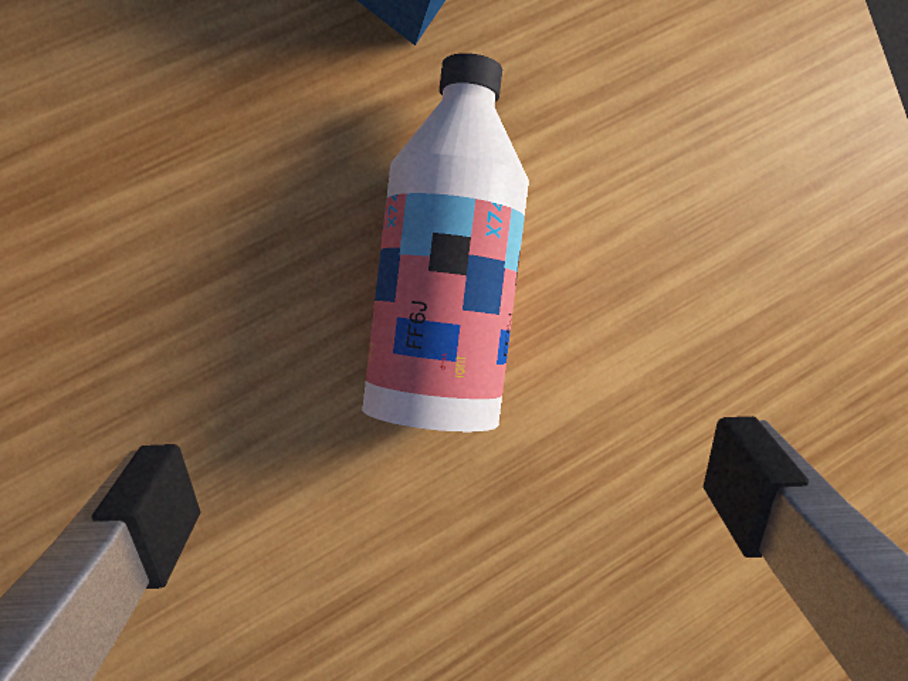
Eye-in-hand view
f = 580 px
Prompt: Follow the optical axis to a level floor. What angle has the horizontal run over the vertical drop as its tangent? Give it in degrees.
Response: 13°.

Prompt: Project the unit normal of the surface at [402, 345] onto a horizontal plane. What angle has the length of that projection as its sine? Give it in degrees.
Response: 40°.

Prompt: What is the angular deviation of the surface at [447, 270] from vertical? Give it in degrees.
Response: 79°.

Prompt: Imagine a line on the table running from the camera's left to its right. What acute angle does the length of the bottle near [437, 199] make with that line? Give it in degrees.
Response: 83°.

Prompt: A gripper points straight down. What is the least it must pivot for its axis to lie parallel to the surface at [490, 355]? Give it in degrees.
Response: 56°.

